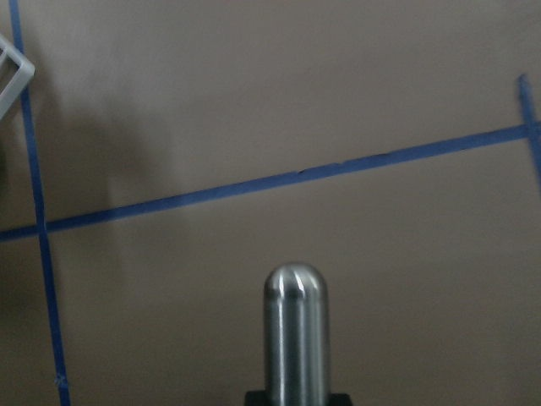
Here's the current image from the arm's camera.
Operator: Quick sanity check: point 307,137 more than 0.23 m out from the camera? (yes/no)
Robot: Yes.
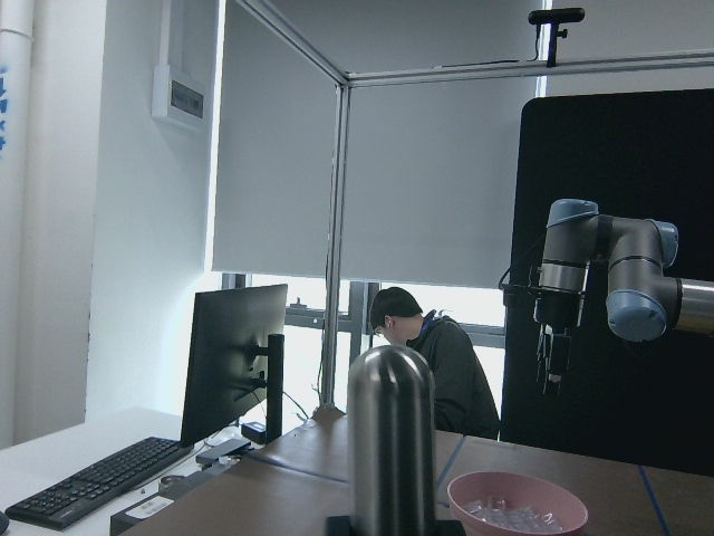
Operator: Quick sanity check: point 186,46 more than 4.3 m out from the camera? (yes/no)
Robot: No.
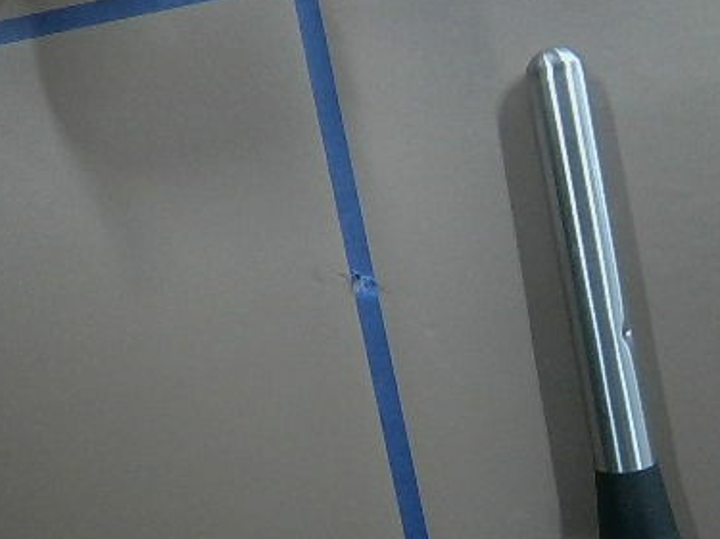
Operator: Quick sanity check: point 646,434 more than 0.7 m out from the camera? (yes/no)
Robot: No.
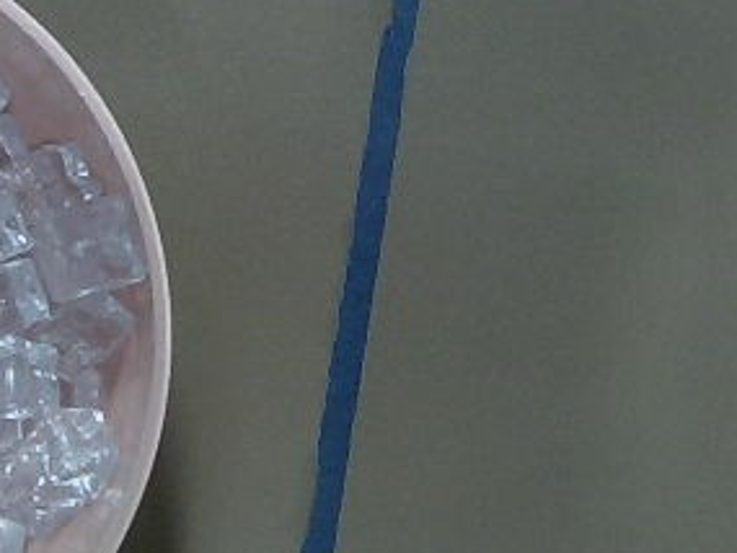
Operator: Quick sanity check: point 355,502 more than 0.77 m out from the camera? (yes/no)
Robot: No.
